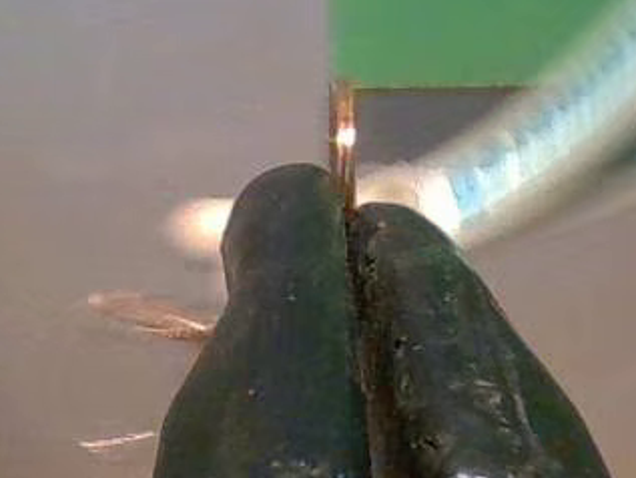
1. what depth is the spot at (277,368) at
approx. 6.4 cm
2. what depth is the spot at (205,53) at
approx. 42.3 cm
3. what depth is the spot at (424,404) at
approx. 6.3 cm
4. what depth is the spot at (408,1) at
approx. 39.6 cm
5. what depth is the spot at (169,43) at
approx. 42.0 cm
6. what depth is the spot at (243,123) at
approx. 44.6 cm
